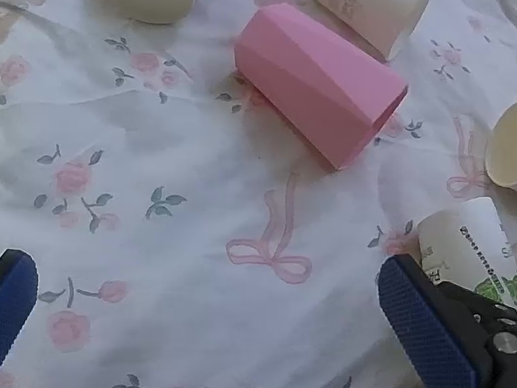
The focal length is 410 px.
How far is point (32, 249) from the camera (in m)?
0.19
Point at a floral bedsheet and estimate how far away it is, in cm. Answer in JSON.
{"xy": [209, 360], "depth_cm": 18.3}
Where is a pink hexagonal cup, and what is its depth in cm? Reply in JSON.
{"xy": [337, 95], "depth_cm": 20.1}
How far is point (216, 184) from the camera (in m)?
0.23
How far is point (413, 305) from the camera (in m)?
0.09
